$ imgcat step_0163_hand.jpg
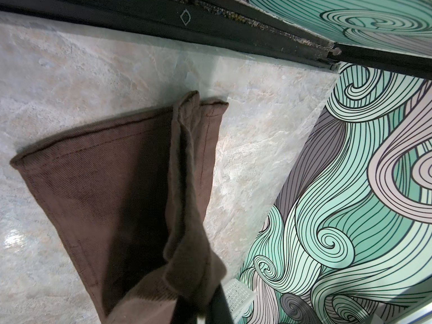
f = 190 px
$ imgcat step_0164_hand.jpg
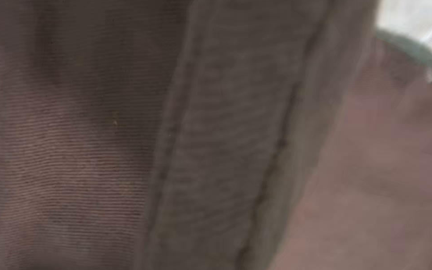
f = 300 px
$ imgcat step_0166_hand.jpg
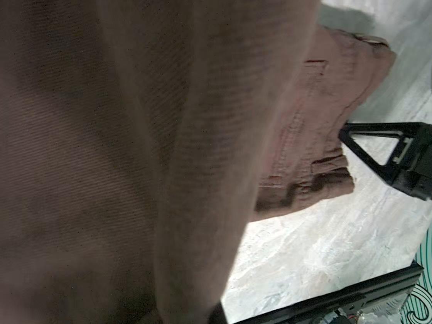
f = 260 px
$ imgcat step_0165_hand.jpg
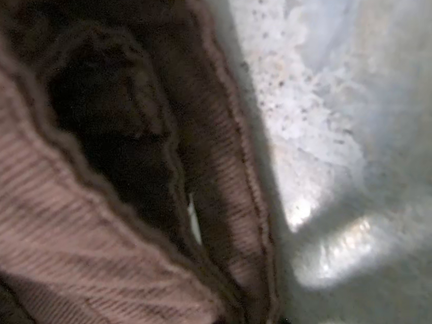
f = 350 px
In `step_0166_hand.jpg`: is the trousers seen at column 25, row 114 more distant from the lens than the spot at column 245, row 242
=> No.
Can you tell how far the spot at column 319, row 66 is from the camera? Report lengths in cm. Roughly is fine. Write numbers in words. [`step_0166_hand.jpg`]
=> Twenty-four centimetres.
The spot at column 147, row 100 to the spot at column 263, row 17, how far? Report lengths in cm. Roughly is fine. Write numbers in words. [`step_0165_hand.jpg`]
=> Three centimetres.
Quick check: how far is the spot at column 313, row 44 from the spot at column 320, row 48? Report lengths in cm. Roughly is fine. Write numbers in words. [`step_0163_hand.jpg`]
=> Three centimetres.
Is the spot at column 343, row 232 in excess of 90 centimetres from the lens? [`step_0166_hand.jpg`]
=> No.
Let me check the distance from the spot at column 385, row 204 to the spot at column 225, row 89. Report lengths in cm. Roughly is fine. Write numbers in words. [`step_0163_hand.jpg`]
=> Forty-nine centimetres.
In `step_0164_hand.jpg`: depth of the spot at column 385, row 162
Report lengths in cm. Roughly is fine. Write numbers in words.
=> Twenty-three centimetres.
